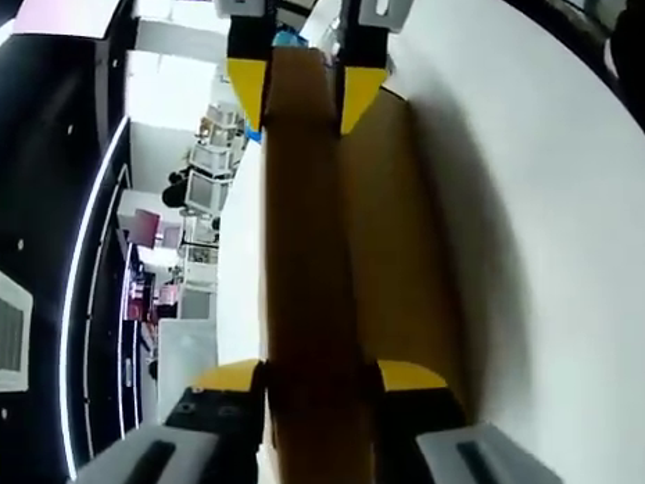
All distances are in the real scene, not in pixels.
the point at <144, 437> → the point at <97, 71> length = 4.722 meters
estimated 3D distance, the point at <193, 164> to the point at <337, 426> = 3.680 meters
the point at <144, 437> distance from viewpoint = 0.054 meters
